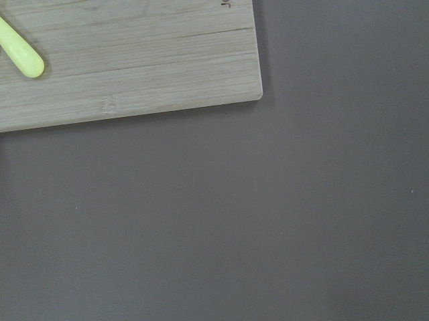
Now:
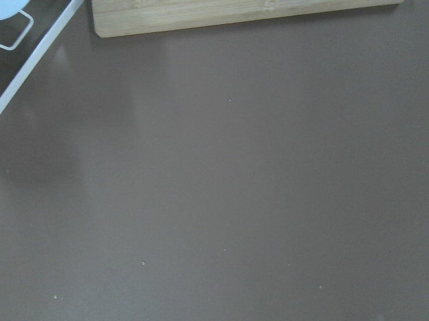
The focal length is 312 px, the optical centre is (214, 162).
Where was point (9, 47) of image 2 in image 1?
out of view
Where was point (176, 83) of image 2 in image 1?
[18, 190]
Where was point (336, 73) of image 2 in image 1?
[192, 177]
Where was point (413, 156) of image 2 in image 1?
[277, 264]
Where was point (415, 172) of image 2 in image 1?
[281, 282]
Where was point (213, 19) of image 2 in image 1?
[49, 123]
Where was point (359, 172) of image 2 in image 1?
[220, 284]
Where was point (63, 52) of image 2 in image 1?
out of view
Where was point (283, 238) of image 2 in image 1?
out of view
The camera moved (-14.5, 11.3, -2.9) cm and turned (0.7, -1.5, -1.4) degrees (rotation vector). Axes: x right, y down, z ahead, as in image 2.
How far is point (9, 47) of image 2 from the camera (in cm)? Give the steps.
Match in image 1: out of view, so can't triangulate
Estimated depth ≈ 33.8 cm
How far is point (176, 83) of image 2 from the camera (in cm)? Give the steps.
Match in image 1: (18, 190)
Lens distortion: small
Without the rotation = (18, 190) rotated by (-0.7, 1.5, 1.4) degrees = (28, 189)
Parallax in x = 28 − 176 = -148 px
Pixels from centre = 28 − 214 = -186 px
Depth = (focal length × move right − pixels from centre × move ahead) ÷ parallax = (312 × (-14.5) − (-186) × (-2.9)) ÷ (-148) = (-4524 − 539.4) ÷ (-148) = -5063.4 ÷ (-148) = 34.2 cm
